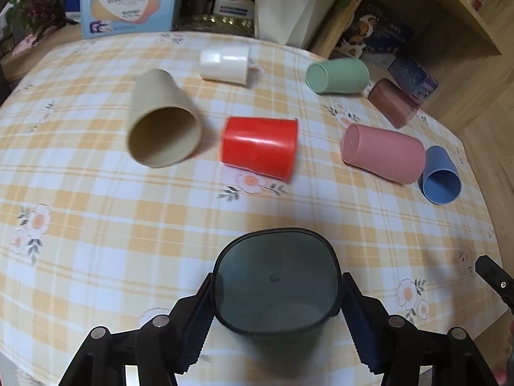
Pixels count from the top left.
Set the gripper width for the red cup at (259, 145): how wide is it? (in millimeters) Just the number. 65
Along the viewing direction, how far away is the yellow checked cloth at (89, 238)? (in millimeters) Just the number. 154
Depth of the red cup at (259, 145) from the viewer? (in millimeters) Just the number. 192
